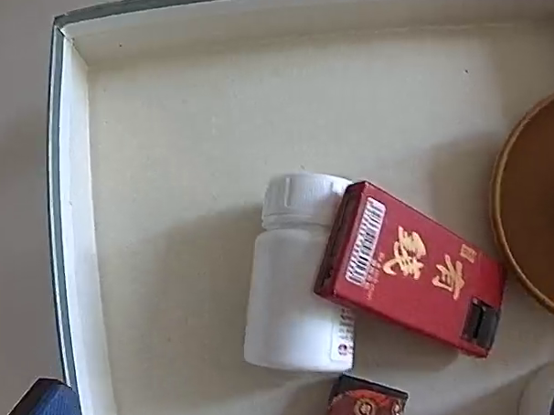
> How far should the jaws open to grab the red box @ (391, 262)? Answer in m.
0.033
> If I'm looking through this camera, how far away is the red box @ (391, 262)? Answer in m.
0.159
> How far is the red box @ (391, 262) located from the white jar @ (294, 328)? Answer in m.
0.033
